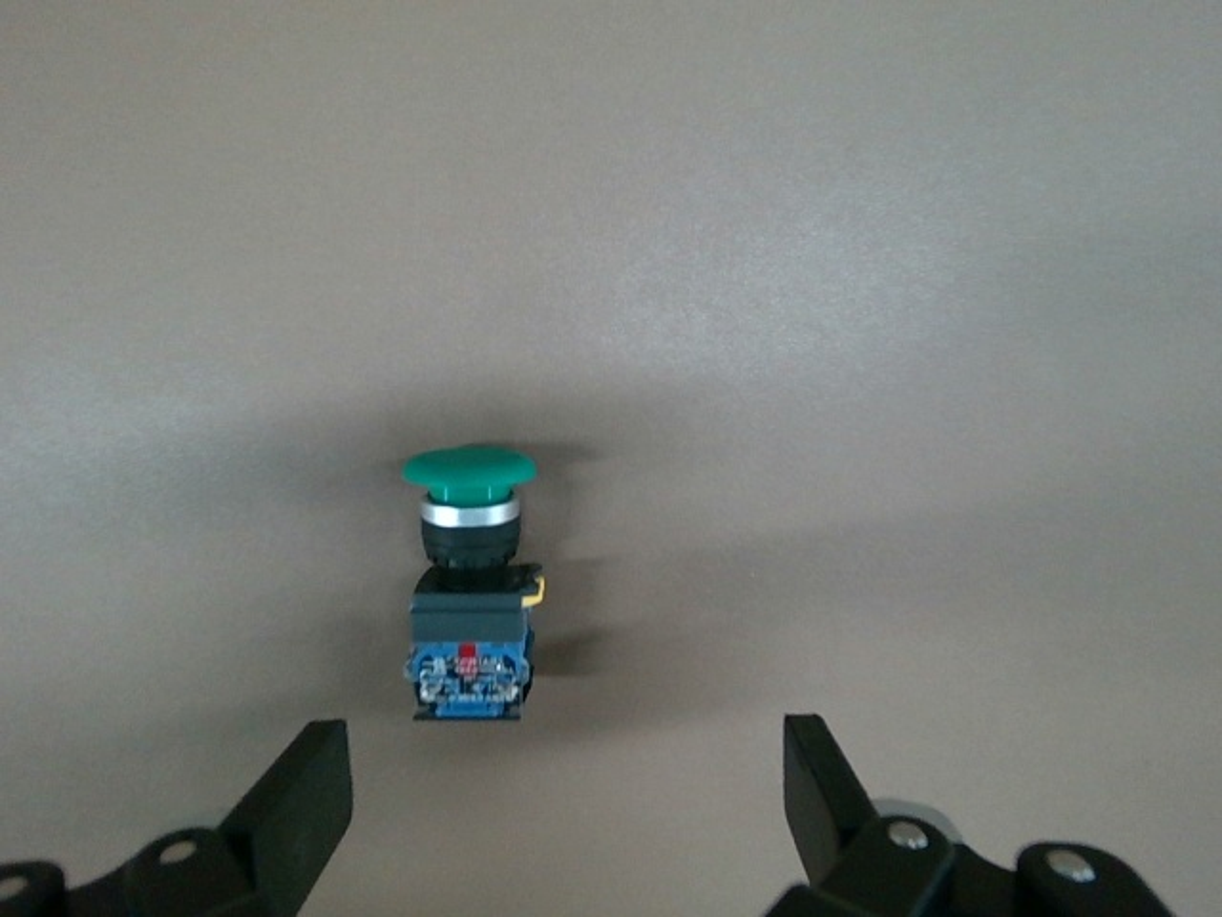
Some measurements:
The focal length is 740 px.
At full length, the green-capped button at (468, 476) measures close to 3.9 centimeters.
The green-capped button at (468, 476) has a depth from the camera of 22.1 centimeters.
